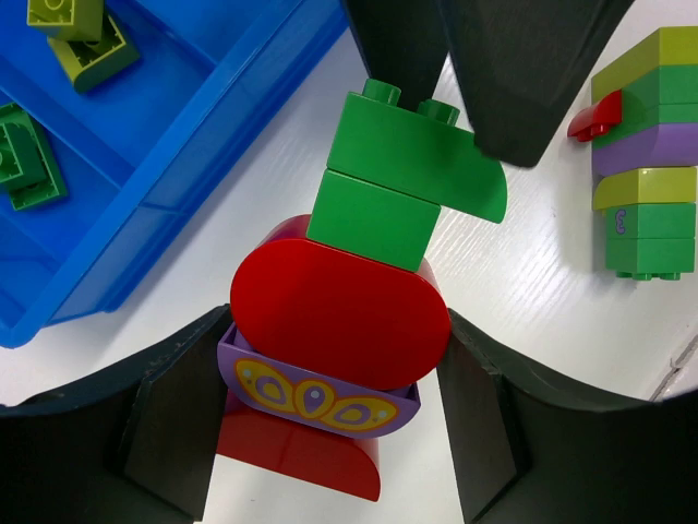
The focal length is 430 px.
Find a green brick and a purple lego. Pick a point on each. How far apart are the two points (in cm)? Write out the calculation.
Green brick: at (364, 218), depth ≈ 11.0 cm
Purple lego: at (319, 401), depth ≈ 12.8 cm
Gap across the image ≈ 5.4 cm
Depth gap = 12.8 − 11.0 = 1.8 cm
Total distance = √(gap across the image² + depth gap²) = √(5.4² + 1.8²) = 5.7 cm
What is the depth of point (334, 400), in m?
0.127
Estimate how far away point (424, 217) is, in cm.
10.9
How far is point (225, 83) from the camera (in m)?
0.196
